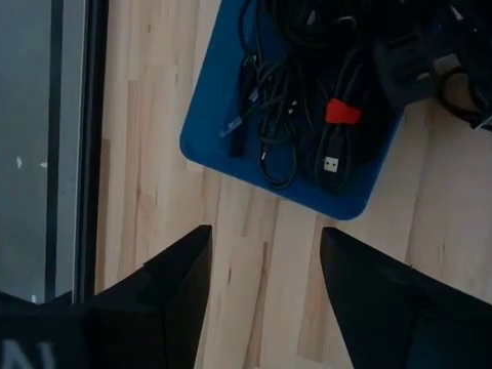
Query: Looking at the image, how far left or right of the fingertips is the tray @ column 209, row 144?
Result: 4.6 centimeters left
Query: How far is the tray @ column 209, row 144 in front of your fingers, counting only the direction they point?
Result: Approx. 25.4 centimeters
